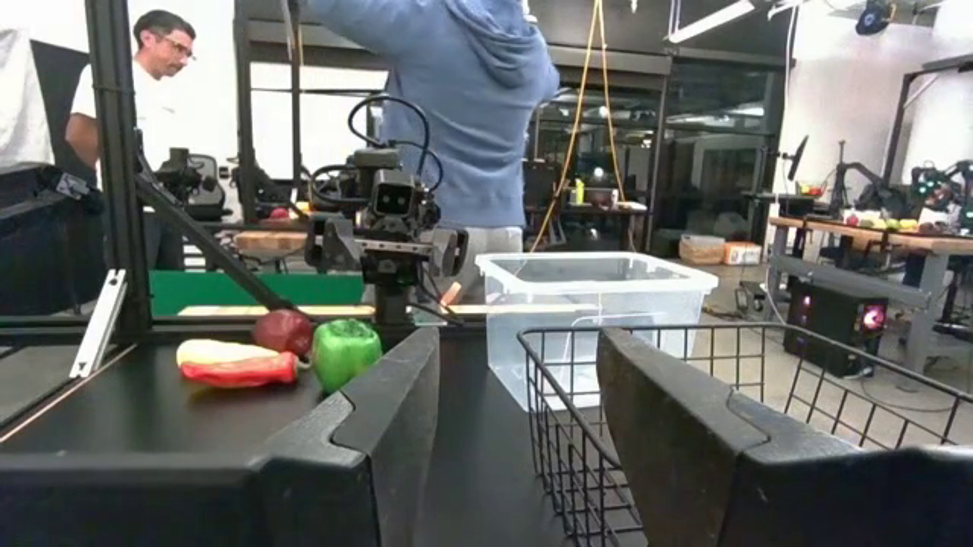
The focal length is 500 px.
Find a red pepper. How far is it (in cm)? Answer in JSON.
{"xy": [259, 371], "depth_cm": 56.8}
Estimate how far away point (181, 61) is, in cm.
237.7
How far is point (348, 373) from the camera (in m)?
0.55
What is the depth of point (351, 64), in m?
4.16
